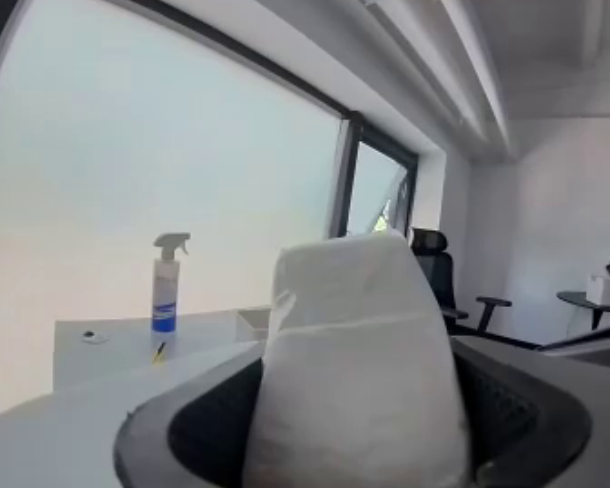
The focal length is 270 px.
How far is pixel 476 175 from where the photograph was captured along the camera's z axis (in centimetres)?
248.5

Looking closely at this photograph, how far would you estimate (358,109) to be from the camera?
4.793ft

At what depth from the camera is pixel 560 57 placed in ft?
5.646

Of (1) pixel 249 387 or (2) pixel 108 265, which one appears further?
(2) pixel 108 265

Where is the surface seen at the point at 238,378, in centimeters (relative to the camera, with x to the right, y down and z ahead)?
(-2.4, 4.6, 9.2)

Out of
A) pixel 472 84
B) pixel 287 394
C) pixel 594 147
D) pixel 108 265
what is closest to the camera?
pixel 287 394

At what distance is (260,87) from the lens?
1173 millimetres

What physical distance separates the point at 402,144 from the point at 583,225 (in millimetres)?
1954

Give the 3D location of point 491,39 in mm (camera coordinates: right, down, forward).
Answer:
(1866, -2129, 1935)

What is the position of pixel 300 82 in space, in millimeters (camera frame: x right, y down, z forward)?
(-46, -797, 1227)

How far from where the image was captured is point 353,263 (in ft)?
0.365

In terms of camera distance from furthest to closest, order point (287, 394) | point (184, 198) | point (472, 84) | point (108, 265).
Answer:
point (472, 84) → point (184, 198) → point (108, 265) → point (287, 394)

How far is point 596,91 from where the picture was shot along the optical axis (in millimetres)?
1524

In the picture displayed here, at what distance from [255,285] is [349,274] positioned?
1.277 metres

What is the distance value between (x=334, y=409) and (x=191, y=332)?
0.683 metres

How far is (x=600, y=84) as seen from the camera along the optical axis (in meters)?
1.482

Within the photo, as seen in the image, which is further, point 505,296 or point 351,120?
point 505,296

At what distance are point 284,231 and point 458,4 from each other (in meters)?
1.280

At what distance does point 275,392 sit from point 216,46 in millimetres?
1266

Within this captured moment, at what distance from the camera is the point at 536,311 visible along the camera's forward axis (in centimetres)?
205.9

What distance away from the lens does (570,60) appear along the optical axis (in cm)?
165.8

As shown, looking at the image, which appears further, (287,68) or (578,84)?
(578,84)

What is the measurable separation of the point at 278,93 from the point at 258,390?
4.575ft
